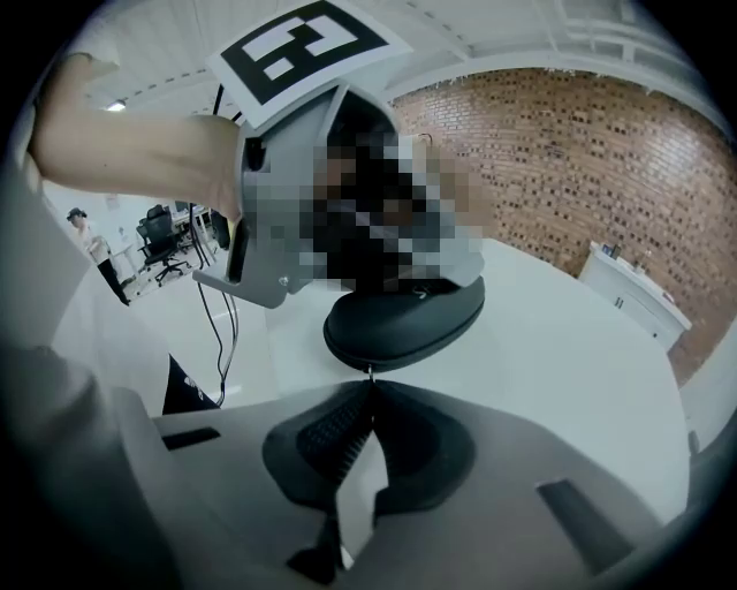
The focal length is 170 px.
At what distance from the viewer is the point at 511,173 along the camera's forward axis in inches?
50.69

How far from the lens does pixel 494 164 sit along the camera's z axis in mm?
1392

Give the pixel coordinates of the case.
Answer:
[402,324]

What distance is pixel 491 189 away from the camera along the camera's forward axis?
61.06 inches

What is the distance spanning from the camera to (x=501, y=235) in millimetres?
1648

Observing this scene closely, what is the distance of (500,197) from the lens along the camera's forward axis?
4.928 feet

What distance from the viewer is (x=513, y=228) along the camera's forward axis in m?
1.511
